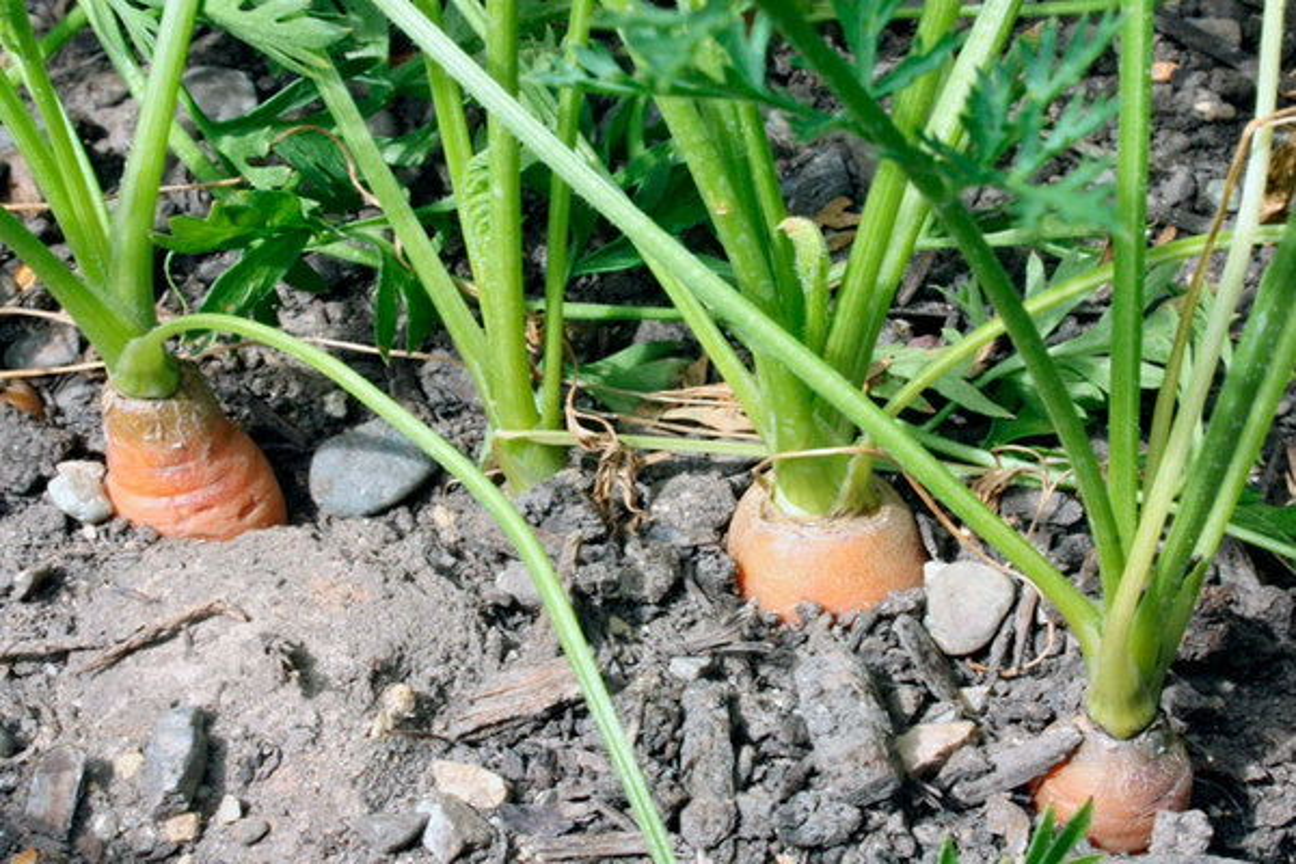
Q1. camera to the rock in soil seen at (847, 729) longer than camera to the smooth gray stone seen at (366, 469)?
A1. No.

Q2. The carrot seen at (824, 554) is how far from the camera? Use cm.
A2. 41.5 centimeters.

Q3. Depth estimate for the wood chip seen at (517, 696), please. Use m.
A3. 0.407 meters.

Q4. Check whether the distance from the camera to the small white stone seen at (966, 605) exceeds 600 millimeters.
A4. No.

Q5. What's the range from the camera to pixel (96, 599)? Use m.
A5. 0.429 meters.

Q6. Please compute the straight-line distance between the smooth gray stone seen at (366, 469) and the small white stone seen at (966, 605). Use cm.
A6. 13.6 centimeters.

